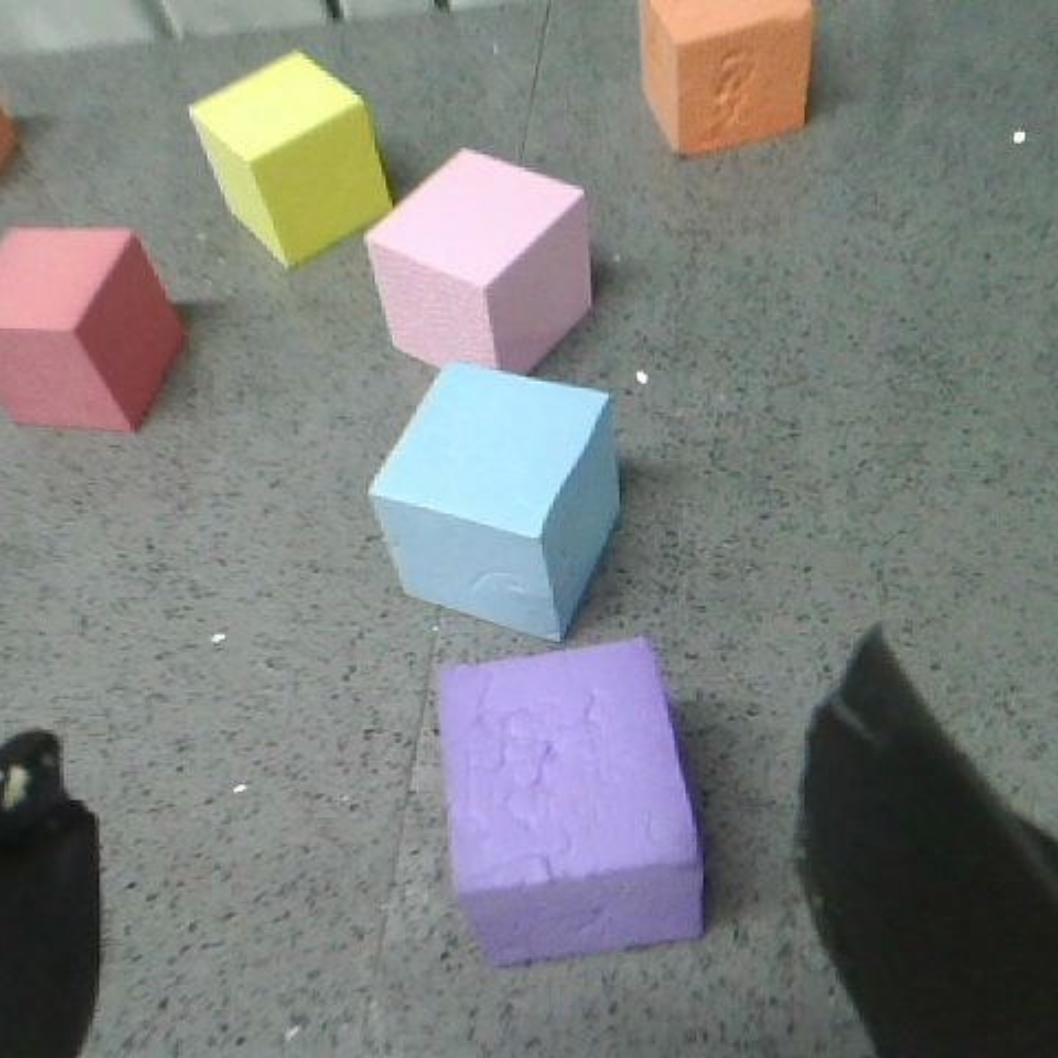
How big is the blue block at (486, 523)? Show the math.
True size ≈ 8.2 cm
Edges: (458, 610), (533, 379)
Apparent size = √((533 - 458)² + (610 - 379)²) = 243 px
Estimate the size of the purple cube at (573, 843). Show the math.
True size ≈ 7.9 cm
Edges: (547, 655), (589, 950)
Apparent size = √((589 - 547)² + (950 - 655)²) = 298 px
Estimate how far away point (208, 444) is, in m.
0.449
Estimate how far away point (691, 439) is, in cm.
40.2
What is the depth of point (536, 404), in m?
0.347
